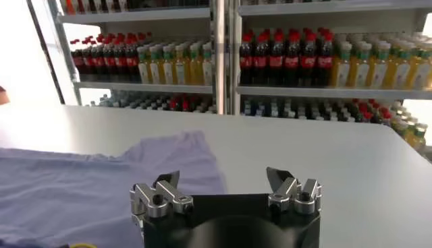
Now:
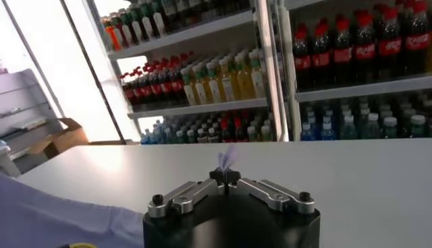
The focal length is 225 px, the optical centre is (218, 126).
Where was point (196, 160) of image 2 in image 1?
[149, 121]
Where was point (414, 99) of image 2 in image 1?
[321, 106]
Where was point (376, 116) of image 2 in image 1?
[294, 113]
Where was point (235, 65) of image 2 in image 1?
[189, 52]
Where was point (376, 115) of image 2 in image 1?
[294, 113]
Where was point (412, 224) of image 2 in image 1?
[282, 159]
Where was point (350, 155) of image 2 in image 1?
[262, 126]
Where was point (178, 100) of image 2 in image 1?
[131, 76]
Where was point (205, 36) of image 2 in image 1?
[165, 21]
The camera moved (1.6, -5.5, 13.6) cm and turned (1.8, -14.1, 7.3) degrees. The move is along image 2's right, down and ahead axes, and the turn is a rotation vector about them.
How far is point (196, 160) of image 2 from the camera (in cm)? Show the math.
Same point in image 1: (149, 121)
Lens distortion: small
Corrected for the turn = (149, 121) rotated by (-1.8, 14.1, -7.3) degrees = (207, 133)
Parallax in y = 133 - 160 = -27 px
Pixels from centre = 133 - 126 = 7 px
Depth = (focal length * move down - pixels from centre * move ahead) / parallax = (225 * (-5.5) - 7 * 13.6) / (-27) = (-1237.5 - 95.2) / (-27) = -1332.7 / (-27) = 49.4 cm
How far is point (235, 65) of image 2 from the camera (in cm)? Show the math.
Same point in image 1: (189, 52)
Lens distortion: small
Corrected for the turn = (189, 52) rotated by (-1.8, 14.1, -7.3) degrees = (236, 61)
Parallax in y = 61 - 65 = -4 px, too small to triangulate
Estimated depth ≈ 103.0 cm
